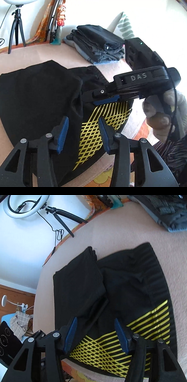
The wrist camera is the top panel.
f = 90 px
Input: By what amount is the spot at pixel (17, 66) deeper than the spot at pixel (61, 107) (m)?
Output: 0.03m
Input: By what amount is the spot at pixel (67, 28) deeper than the spot at pixel (103, 152) (m)?
Output: 0.29m
Input: By what amount is the spot at pixel (46, 38) deeper than the spot at pixel (139, 75) (m)?
Output: 0.28m
Input: What's the depth to the spot at pixel (13, 73) (m)?
Output: 0.16m
Input: I need the actual distance from the spot at pixel (61, 107) to the spot at pixel (67, 28), not the on-screen one. Measure in m.
Output: 0.51m
